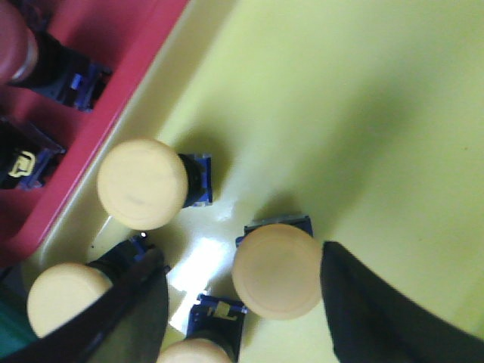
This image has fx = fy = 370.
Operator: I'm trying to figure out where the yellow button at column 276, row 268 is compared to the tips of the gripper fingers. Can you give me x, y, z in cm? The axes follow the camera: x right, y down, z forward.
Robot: (1.2, 0.7, 3.7)
